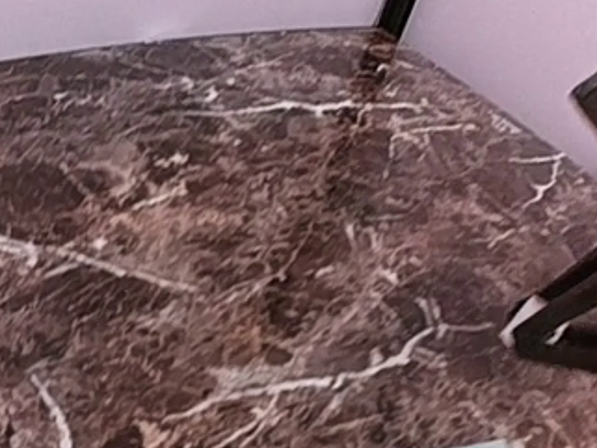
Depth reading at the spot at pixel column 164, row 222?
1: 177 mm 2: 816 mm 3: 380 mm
3
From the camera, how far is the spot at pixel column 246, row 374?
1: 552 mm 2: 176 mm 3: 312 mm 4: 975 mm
3
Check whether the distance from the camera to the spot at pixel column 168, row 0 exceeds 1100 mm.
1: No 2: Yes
1
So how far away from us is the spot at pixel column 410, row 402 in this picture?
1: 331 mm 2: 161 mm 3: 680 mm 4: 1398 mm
1
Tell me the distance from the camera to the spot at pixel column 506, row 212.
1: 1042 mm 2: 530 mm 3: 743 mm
2
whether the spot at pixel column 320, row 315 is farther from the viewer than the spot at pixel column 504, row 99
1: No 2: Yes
1
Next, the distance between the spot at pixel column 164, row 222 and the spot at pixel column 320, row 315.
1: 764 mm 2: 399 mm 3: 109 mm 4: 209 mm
3
